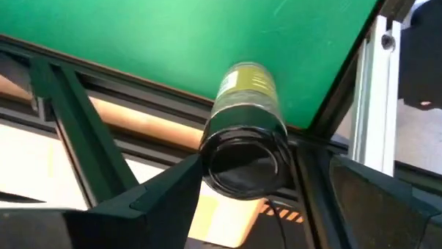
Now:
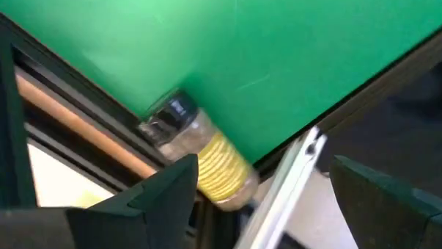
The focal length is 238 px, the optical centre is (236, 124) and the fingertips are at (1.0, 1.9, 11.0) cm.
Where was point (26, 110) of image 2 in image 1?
[110, 130]
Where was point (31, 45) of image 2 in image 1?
[94, 70]
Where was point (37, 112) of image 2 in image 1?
[118, 127]
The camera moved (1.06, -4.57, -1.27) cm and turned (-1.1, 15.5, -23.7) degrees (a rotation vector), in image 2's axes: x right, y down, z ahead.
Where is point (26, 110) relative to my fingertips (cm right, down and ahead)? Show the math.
Same point in image 1: (110, 130)
Lens distortion: small
With the camera's turn undone = (110, 130) rotated by (1.1, -15.5, 23.7) degrees = (24, 49)
Parallax in y = 49 - 110 = -61 px
Pixels from centre = 49 - 124 = -75 px
Depth = (focal length · move down - pixels from centre · move ahead) / parallax = (238 · (-4.57) - (-75) · (-1.27)) / (-61) = (-1087.66 - 95.25) / (-61) = -1182.91 / (-61) = 19.4 cm
Right of the camera ≈ -17.4 cm
Down from the camera ≈ -1.1 cm
From the fingertips = (right, down, depth) - fingertips = (-17.4, -1.1, 19.4) - (1.0, 1.9, 11.0) = (-18.4, -3.0, 8.4) cm
Between the fingers? no
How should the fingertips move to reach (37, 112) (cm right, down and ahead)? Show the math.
Same point in image 1: (118, 127)
Lens distortion: small
With the camera's turn undone = (118, 127) rotated by (1.1, -15.5, 23.7) degrees = (37, 50)
Parallax in y = 50 - 112 = -62 px
Pixels from centre = 50 - 124 = -74 px
Depth = (focal length · move down - pixels from centre · move ahead) / parallax = (238 · (-4.57) - (-74) · (-1.27)) / (-62) = (-1087.66 - 93.98) / (-62) = -1181.64 / (-62) = 19.1 cm
Right of the camera ≈ -16.2 cm
Down from the camera ≈ -1.0 cm
From the fingertips = (right, down, depth) - fingertips = (-16.2, -1.0, 19.1) - (1.0, 1.9, 11.0) = (-17.2, -2.9, 8.1) cm
Between the fingers? no
